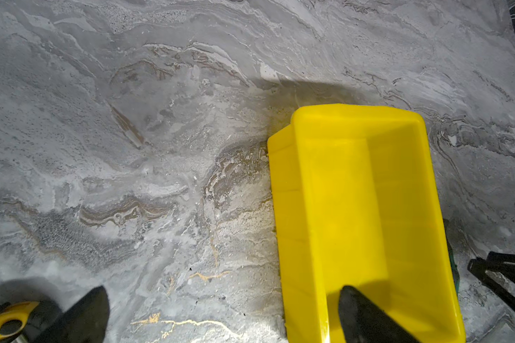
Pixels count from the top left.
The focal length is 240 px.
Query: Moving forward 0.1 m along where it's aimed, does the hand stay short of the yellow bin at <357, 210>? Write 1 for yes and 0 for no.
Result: 1
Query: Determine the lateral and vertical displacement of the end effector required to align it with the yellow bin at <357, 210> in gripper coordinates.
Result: right 0.179 m and down 0.103 m
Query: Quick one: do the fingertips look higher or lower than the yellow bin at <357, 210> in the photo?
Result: lower
